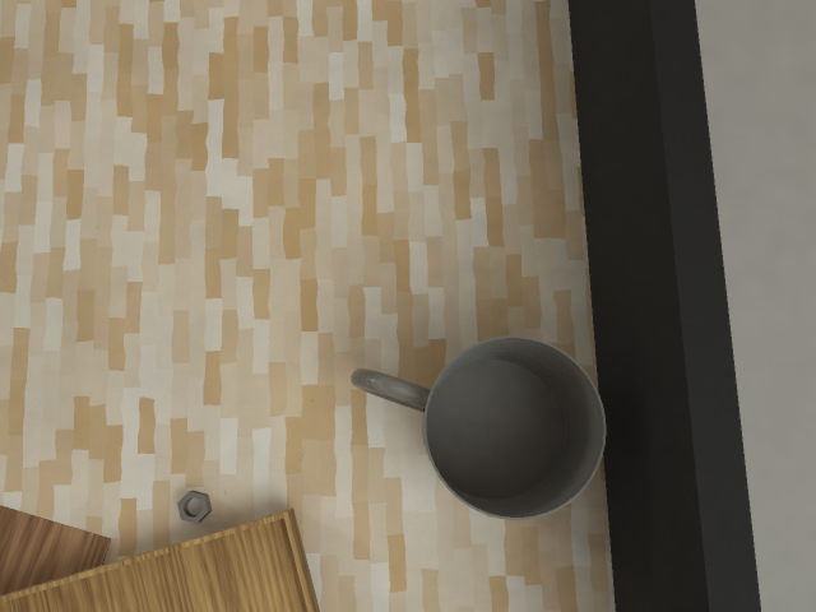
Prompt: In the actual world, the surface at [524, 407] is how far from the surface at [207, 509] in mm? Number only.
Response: 191

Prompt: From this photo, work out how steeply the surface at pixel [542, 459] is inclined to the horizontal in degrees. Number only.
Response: 0

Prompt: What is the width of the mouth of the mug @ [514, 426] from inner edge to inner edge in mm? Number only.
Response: 82

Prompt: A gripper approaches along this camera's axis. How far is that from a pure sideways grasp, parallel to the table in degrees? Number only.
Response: 80

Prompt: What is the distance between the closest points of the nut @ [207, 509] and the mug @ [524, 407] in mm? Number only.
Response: 111

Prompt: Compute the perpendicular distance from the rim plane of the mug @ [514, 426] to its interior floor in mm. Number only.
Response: 92

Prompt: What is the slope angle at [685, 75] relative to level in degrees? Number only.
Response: 0

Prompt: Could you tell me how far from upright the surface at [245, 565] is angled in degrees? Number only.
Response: 90

